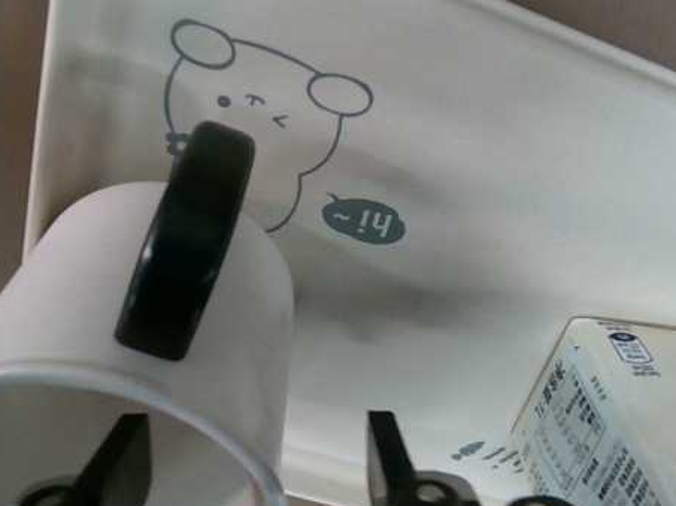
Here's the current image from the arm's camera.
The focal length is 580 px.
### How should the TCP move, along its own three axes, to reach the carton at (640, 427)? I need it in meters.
right: 0.111, up: 0.002, forward: 0.003

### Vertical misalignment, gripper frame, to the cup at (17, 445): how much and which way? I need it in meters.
down: 0.004

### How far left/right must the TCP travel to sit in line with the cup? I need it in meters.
left: 0.072

